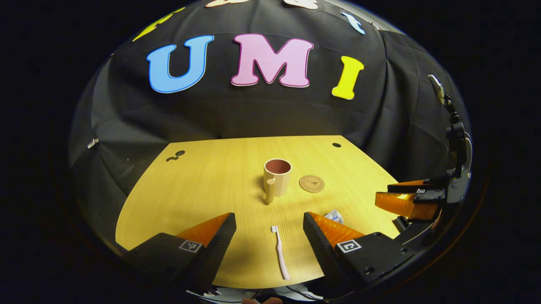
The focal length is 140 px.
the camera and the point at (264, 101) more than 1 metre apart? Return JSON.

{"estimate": false}

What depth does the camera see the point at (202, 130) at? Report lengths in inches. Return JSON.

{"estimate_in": 24.9}

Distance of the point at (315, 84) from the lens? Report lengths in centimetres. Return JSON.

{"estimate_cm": 55.0}

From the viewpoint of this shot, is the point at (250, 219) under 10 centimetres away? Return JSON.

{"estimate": false}

